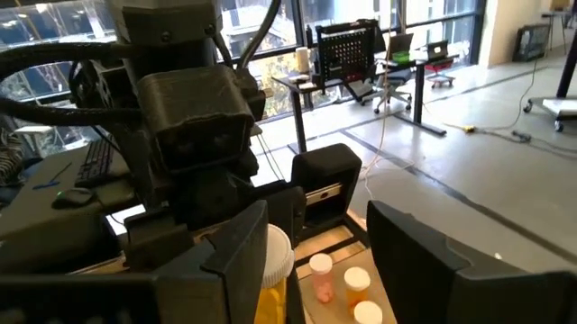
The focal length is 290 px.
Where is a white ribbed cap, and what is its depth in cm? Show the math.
Position in the image: (321, 261)
Edges: (309, 264), (332, 264)
Size in pixels = 332 − 309 = 23 px
True size ≈ 2.6 cm
Depth = focal length × true size / size in pixels = 290 × 2.6 / 23 = 32.8 cm
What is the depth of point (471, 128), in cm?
285.7
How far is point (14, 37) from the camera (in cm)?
273.3
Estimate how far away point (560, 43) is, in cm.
422.3
